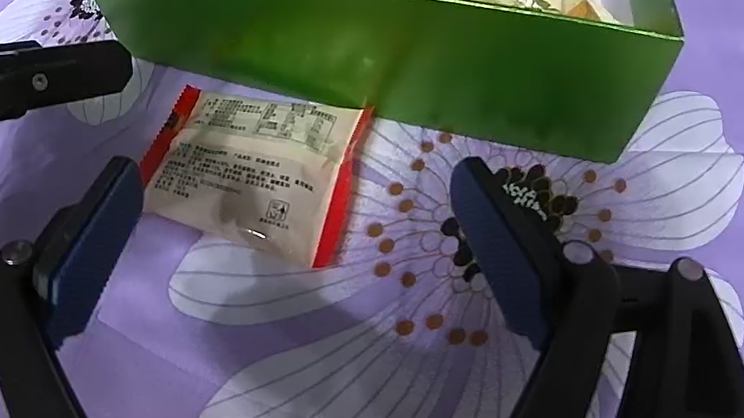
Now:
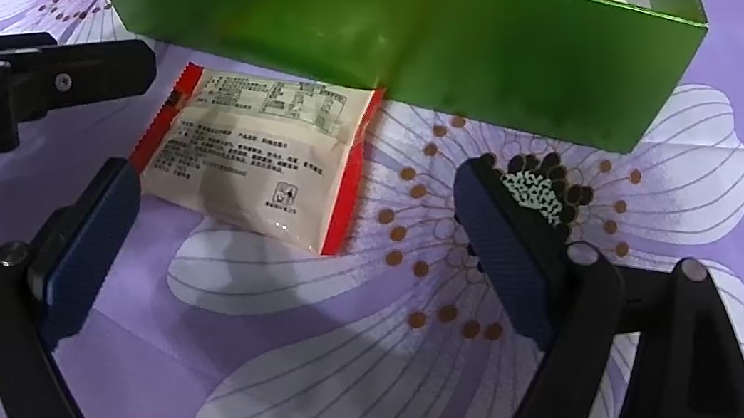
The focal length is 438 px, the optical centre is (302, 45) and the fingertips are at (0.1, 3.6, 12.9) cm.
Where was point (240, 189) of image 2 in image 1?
[236, 206]
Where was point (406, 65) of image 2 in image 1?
[393, 85]
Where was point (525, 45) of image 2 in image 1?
[505, 64]
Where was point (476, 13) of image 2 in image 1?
[457, 34]
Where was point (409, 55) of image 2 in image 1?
[396, 75]
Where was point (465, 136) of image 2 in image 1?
[451, 151]
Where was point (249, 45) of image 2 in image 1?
[242, 67]
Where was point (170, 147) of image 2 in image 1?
[170, 168]
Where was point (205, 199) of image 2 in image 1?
[203, 217]
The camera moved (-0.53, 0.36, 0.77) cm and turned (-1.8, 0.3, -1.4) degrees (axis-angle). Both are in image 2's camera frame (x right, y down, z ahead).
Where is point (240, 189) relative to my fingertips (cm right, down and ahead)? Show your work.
Same point in image 1: (236, 206)
Lens distortion: too large to triangulate
Depth by eye ~ 14.8 cm
Right of the camera ~ -2.2 cm
Down from the camera ~ 5.1 cm
Offset = (right, down, depth) - fingertips = (-2.2, 5.1, 14.8) - (0.1, 3.6, 12.9) = (-2.3, 1.5, 1.9) cm
Between the fingers? no
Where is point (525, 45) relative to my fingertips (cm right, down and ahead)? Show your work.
Same point in image 1: (505, 64)
Lens distortion: too large to triangulate
Depth by eye ~ 12.7 cm
Right of the camera ~ 7.1 cm
Down from the camera ~ 0.0 cm
Offset = (right, down, depth) - fingertips = (7.1, 0.0, 12.7) - (0.1, 3.6, 12.9) = (7.0, -3.6, -0.2) cm
Between the fingers? no
